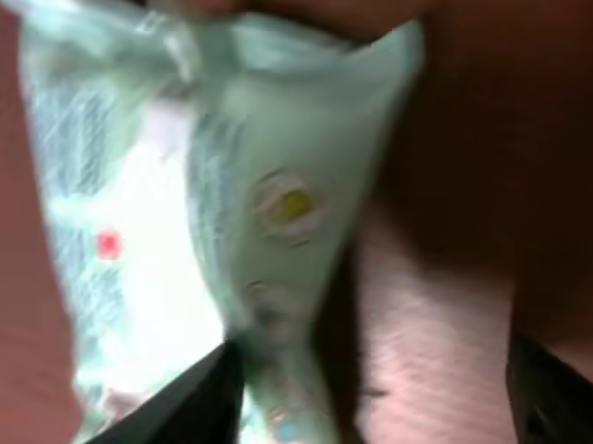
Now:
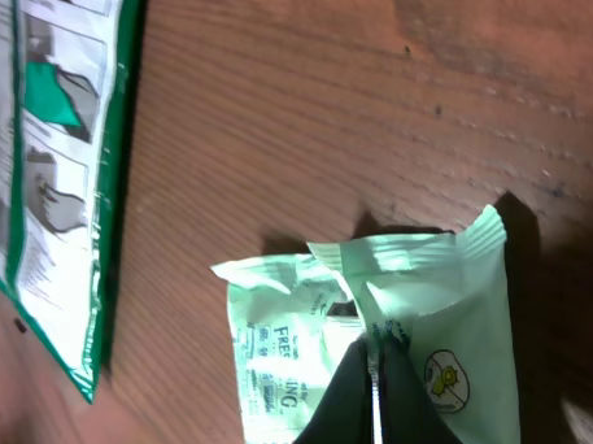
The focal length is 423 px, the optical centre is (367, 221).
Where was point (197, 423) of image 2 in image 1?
[22, 333]
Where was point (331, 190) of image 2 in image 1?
out of view
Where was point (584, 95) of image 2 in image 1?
out of view
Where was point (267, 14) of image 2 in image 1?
out of view
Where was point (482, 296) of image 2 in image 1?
moved
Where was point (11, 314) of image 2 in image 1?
out of view
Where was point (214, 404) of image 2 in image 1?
[37, 295]
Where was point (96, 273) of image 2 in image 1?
out of view
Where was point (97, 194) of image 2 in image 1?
out of view
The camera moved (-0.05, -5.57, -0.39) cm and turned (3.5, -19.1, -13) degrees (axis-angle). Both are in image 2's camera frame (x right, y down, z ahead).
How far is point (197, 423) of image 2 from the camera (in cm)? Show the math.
In image 1: (22, 333)
Lens distortion: small
With the camera's turn undone = (22, 333) rotated by (-3.5, 19.1, 13) degrees = (194, 285)
Parallax in y = 285 - 423 = -138 px
Pixels from centre = 285 - 221 = 64 px
Depth = (focal length × move down - pixels from centre × move ahead) / parallax = (423 × (-5.57) - 64 × (-0.39)) / (-138) = (-2356.11 - (-24.96)) / (-138) = -2331.15 / (-138) = 16.9 cm
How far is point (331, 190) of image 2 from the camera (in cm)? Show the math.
In image 1: out of view, so can't triangulate
Depth by eye ≈ 11.4 cm
